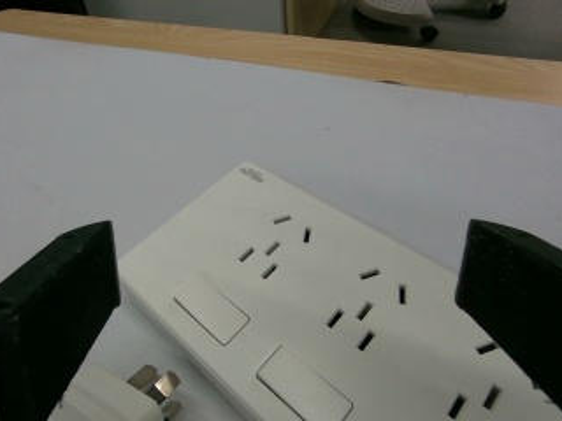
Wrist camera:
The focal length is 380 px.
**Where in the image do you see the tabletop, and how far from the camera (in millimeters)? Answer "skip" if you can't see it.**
(13,139), 264 mm

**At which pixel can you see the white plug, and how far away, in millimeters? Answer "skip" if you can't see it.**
(122,397), 114 mm

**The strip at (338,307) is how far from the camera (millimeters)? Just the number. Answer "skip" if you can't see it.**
139

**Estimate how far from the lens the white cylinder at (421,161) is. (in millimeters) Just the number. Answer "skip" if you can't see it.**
skip

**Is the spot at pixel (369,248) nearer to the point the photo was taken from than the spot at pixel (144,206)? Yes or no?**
yes

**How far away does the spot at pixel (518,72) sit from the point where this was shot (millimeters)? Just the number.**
311

